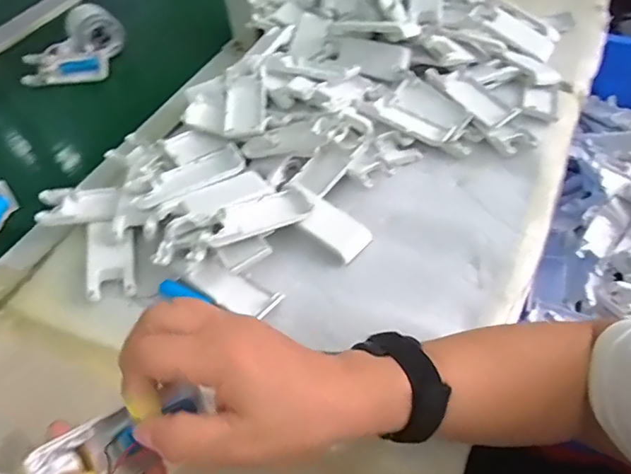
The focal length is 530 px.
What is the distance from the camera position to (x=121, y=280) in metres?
0.47

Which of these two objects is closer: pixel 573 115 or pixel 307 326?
pixel 307 326

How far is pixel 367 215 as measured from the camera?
1.626 feet

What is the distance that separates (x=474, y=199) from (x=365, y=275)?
140 millimetres

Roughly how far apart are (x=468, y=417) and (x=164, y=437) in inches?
7.18

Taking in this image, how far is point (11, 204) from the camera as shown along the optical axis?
1.769 feet

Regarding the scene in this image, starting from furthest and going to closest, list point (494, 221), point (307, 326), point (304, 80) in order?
point (304, 80) > point (494, 221) > point (307, 326)

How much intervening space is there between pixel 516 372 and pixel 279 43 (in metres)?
0.46

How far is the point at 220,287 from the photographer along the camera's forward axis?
0.45 metres

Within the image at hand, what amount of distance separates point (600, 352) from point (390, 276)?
18.6 centimetres

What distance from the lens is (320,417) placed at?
270 millimetres

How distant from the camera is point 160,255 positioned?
0.45 meters

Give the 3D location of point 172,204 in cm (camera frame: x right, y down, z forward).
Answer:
(-12.7, -2.9, 48.0)

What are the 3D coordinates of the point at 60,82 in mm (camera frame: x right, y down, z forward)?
(-323, -196, 692)

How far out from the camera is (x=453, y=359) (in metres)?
0.33

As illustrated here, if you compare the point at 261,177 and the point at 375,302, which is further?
the point at 261,177

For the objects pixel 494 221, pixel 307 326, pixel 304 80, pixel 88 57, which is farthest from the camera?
pixel 88 57

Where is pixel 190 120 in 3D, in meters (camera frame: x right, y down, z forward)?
(-0.125, -0.117, 0.540)

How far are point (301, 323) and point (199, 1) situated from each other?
0.77 meters

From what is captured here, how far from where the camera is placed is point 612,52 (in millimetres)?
720

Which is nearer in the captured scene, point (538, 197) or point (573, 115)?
point (538, 197)

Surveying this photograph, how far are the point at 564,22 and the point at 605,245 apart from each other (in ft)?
0.93

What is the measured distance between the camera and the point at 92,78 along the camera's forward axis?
68.7cm
